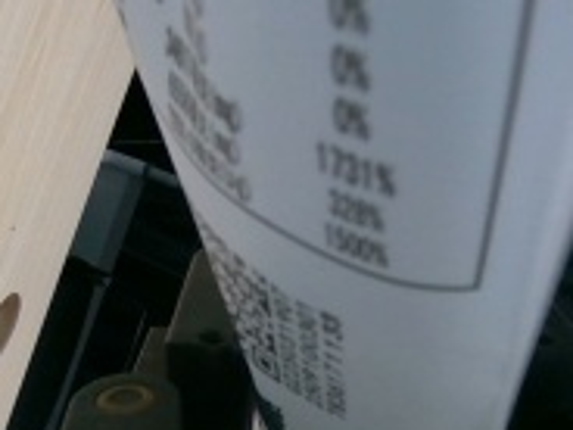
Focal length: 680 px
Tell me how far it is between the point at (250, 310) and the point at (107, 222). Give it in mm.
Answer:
In the real scene, the point at (250, 310) and the point at (107, 222) are separated by 1630 mm, point to point.
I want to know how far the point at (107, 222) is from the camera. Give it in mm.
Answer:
The range from the camera to the point at (107, 222) is 1641 mm.
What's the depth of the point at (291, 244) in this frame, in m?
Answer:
The z-distance from the camera to the point at (291, 244) is 0.059 m.
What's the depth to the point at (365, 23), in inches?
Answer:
In camera coordinates, the point at (365, 23) has a depth of 1.7 in.
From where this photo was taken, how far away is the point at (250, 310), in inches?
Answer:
Seen from the camera, the point at (250, 310) lies at a depth of 2.7 in.
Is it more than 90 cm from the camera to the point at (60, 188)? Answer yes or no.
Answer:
no
